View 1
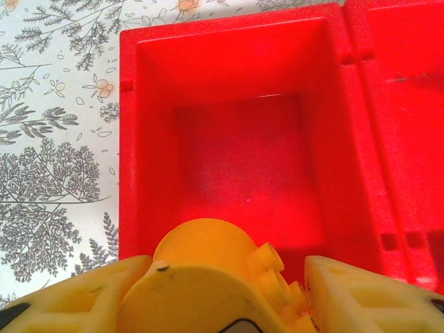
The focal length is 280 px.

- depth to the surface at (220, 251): 7.9 centimeters
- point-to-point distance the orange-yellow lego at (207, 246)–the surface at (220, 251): 0.4 centimeters
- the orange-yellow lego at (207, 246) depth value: 8.0 centimeters
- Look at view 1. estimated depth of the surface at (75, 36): 25.3 centimeters
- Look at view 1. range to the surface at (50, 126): 23.3 centimeters
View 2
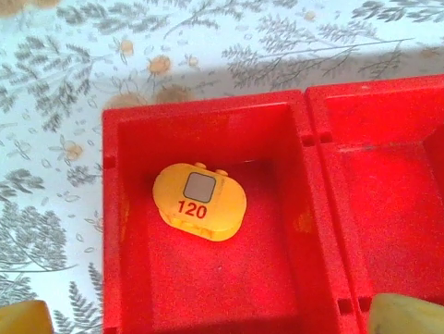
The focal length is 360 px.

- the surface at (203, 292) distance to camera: 24.4 centimeters
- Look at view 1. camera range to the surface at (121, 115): 14.1 centimeters
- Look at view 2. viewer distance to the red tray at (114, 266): 17.5 centimeters
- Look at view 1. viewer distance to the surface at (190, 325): 7.1 centimeters
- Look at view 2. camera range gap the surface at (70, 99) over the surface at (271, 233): 4.7 centimeters
